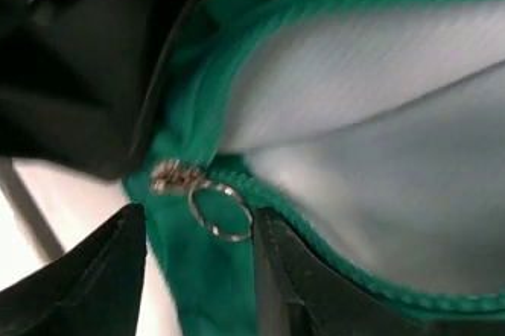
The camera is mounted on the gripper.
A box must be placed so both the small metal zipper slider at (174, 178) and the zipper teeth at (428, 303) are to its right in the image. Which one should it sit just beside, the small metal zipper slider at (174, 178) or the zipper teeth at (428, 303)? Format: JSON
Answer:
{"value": "the small metal zipper slider"}
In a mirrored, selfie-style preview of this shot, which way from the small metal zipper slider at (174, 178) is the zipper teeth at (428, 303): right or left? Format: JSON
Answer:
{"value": "left"}
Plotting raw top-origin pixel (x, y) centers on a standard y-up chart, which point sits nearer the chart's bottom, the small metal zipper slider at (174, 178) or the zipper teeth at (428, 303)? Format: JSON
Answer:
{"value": "the small metal zipper slider"}
